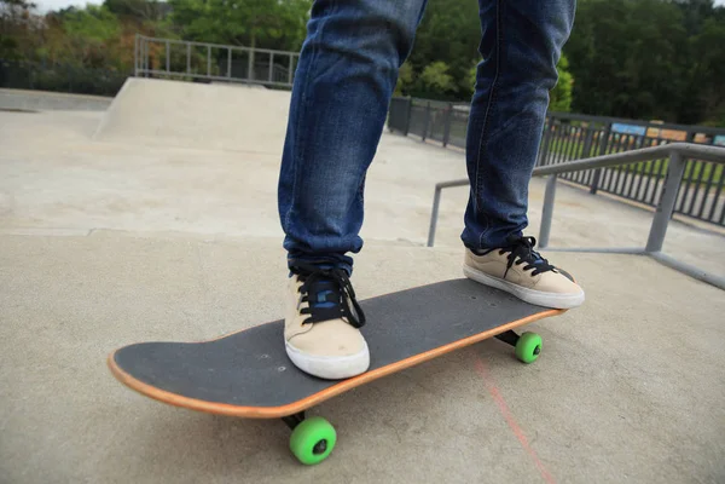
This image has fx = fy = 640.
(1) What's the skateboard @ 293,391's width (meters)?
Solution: roughly 0.193m
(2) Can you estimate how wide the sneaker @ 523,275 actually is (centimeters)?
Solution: Roughly 10.6cm.
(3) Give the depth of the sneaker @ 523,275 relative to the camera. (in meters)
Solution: Approximately 1.138m.
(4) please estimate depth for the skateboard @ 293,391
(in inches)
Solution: The depth is 32.4in.
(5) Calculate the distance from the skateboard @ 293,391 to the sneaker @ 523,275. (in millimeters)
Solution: That's roughly 511mm.
